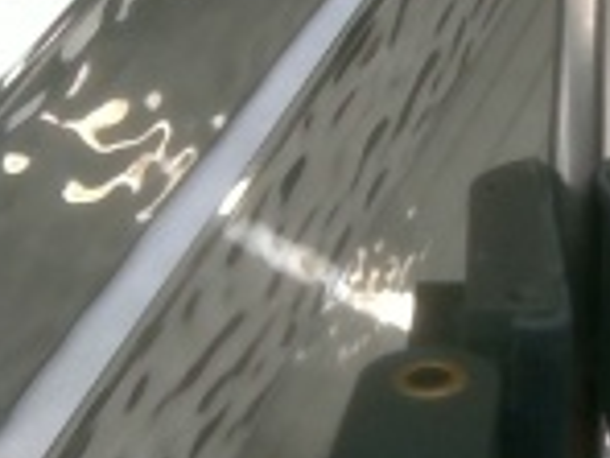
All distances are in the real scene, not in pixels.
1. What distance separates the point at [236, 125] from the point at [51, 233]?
6.1 centimeters
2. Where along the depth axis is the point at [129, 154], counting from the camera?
21.7 centimeters
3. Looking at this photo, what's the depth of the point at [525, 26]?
24.3 centimeters
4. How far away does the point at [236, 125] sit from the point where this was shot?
24.9 centimeters
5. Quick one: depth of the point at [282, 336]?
20.9 centimeters
